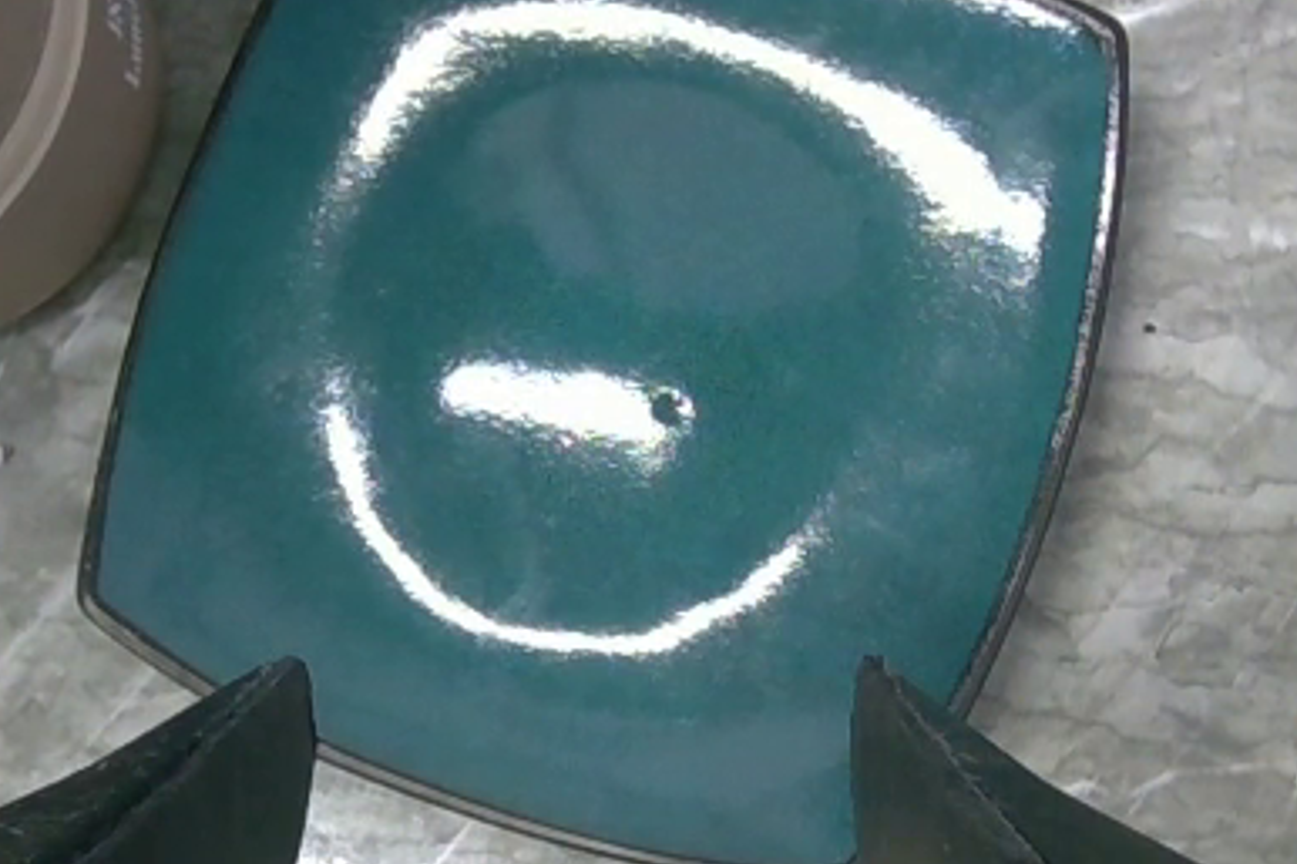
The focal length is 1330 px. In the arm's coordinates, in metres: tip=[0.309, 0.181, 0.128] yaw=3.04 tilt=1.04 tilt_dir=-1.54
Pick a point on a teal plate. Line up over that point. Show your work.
Teal plate: at (606, 371)
Spot straight below the gripper: (708, 711)
Gap right in the image ~ -0.020 m
Gap up in the image ~ 0.067 m
Image right, in the arm's axes = (cos(yaw), sin(yaw)) = (cos(3.04), sin(3.04)) = (-0.995, 0.101)
Image up, in the arm's axes = (-sin(yaw), cos(yaw)) = (-0.101, -0.995)
Move = gap right * image right + gap up * image up = -0.020 * (-0.995, 0.101) + 0.067 * (-0.101, -0.995) = (0.013, -0.069) m
New position = tip + move = (0.309, 0.181) + (0.013, -0.069) = (0.322, 0.112) m
Length of the move = sqrt(0.013**2 + (-0.069)**2) = 0.070 m
Lined up before the move (within 0.02 m)? 0.070 >= 0.02, so no
